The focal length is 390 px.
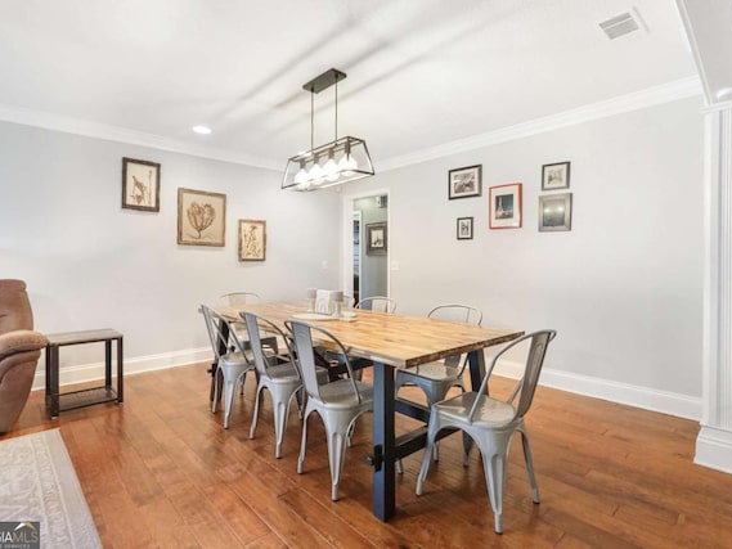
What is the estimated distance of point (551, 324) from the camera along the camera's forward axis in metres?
3.55

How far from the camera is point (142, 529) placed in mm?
1683

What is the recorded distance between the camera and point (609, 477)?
2.08 metres

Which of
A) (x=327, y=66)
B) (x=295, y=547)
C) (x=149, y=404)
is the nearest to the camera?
(x=295, y=547)

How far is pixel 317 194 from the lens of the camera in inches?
217

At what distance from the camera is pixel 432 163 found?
450cm

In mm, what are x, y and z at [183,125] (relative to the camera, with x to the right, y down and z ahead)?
(-1748, -1430, 3738)

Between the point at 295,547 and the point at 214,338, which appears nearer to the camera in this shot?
the point at 295,547

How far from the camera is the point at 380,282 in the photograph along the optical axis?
6483mm

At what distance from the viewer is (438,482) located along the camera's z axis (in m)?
2.05

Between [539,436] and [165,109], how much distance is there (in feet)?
12.7

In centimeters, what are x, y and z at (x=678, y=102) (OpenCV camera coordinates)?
(229, -126, 282)

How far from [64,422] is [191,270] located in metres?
1.95

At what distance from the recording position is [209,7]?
6.48ft

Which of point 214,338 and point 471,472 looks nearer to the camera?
point 471,472

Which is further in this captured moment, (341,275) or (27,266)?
(341,275)

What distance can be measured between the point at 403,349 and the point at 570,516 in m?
1.07

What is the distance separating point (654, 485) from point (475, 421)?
1.13m

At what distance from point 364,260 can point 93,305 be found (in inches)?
154

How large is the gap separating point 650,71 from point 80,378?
5363 millimetres

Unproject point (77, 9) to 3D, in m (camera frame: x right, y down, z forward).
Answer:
(-1.48, -1.36, 2.01)

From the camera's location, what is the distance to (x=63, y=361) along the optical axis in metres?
3.67

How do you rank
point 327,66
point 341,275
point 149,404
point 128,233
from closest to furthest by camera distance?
point 327,66 → point 149,404 → point 128,233 → point 341,275
